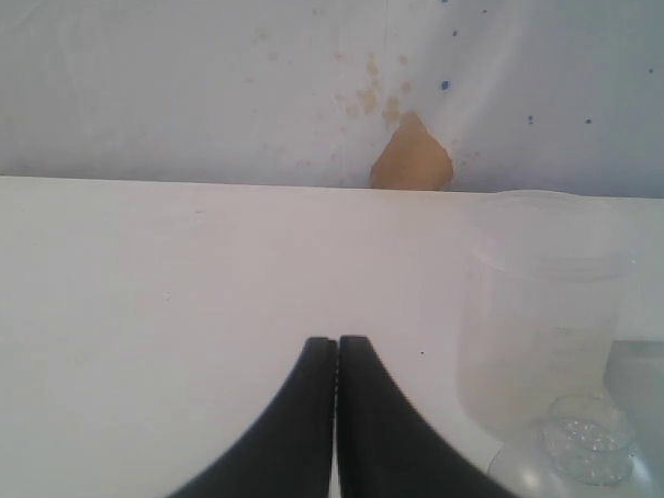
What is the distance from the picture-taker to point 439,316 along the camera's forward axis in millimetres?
479

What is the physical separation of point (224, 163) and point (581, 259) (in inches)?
22.00

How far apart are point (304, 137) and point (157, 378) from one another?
1.353 ft

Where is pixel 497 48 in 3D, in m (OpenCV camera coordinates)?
(0.200, -0.242, 0.648)

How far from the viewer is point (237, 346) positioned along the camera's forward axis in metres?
0.45

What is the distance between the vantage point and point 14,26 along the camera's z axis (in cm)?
68.7

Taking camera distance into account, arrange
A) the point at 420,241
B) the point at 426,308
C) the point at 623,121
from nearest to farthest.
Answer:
1. the point at 426,308
2. the point at 420,241
3. the point at 623,121

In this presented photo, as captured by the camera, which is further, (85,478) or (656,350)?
(656,350)

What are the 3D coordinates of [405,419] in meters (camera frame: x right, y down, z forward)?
(0.011, 0.026, 0.084)

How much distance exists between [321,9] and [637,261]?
44.9cm

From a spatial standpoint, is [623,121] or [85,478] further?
[623,121]

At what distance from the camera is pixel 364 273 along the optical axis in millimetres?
541

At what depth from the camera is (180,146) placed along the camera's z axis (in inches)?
29.56

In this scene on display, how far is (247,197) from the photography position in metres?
0.71

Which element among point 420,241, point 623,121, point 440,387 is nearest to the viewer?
point 440,387

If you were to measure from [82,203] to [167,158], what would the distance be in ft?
0.43

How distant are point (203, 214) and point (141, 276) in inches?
5.79

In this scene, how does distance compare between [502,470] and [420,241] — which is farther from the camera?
[420,241]

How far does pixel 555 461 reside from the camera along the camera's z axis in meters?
0.28

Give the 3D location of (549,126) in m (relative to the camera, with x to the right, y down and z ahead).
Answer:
(0.278, -0.157, 0.692)

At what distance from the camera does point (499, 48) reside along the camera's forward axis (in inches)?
25.52

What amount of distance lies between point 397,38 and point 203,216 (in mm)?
322

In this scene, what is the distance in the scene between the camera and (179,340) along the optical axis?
17.82 inches
